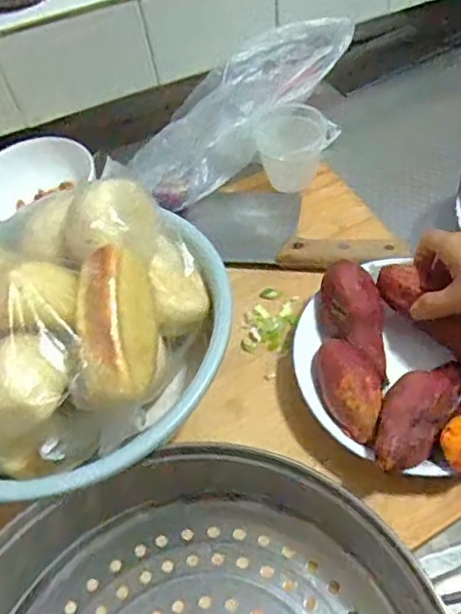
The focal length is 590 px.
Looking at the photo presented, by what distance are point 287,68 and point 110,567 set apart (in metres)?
0.494

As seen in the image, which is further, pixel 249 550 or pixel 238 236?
pixel 238 236

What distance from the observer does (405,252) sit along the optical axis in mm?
557

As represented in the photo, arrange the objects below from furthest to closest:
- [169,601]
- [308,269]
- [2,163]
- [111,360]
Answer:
[2,163], [308,269], [169,601], [111,360]

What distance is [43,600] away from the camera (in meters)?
0.444

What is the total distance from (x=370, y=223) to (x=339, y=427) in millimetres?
244

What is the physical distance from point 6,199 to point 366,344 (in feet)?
1.471

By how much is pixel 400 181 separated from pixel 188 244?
1.650 feet

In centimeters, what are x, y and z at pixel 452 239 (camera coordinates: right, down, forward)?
(17.6, -5.4, 45.0)

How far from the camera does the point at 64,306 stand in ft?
1.327

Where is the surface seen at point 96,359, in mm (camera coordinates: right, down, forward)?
(-86, 33, 390)

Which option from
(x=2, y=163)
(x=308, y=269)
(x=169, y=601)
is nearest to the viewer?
(x=169, y=601)

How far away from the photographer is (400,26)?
78.5 cm

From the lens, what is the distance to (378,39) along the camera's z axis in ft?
2.648

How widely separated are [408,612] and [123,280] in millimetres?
296

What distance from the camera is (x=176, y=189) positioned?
628 mm

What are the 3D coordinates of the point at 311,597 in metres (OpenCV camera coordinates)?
(0.057, 0.201, 0.422)

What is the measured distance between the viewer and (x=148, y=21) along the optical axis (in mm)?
602

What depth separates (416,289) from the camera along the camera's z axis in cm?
48.0

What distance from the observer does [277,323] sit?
1.799ft

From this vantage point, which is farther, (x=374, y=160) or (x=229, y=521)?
(x=374, y=160)

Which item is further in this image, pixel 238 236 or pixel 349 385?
pixel 238 236

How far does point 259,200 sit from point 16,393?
354 millimetres
